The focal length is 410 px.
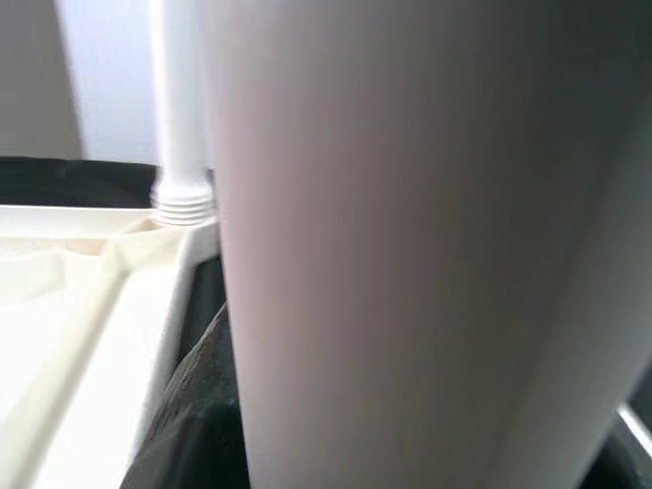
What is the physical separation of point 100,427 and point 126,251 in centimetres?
14.1

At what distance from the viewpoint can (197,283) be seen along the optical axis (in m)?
0.28

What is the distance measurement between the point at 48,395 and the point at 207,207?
147 millimetres

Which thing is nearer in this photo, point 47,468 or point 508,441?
point 508,441

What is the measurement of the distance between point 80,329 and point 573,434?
10.46 inches

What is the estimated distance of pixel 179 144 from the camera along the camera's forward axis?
0.29 m

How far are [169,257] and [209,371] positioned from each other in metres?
0.24

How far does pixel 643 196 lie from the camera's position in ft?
0.15

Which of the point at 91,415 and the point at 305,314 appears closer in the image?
the point at 305,314

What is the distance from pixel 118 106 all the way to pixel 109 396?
368 mm

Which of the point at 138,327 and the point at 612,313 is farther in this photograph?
the point at 138,327

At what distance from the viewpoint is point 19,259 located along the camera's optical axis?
0.28 metres

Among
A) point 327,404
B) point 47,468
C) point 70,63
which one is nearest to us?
point 327,404

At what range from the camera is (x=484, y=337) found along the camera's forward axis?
0.178ft

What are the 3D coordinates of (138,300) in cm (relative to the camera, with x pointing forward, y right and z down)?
(26.9, -12.3, 4.0)

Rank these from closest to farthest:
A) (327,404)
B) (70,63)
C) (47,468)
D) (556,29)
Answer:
(556,29)
(327,404)
(47,468)
(70,63)

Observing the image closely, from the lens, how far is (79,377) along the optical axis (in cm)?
21.7

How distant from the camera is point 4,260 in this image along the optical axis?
28.0 centimetres

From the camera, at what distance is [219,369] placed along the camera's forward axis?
69 millimetres

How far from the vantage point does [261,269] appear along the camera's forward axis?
0.190 feet

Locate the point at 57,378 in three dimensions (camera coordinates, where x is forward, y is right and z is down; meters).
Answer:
(0.215, -0.141, 0.073)

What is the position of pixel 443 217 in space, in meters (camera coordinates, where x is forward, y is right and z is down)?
(0.049, 0.014, -0.003)

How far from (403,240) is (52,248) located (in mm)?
315
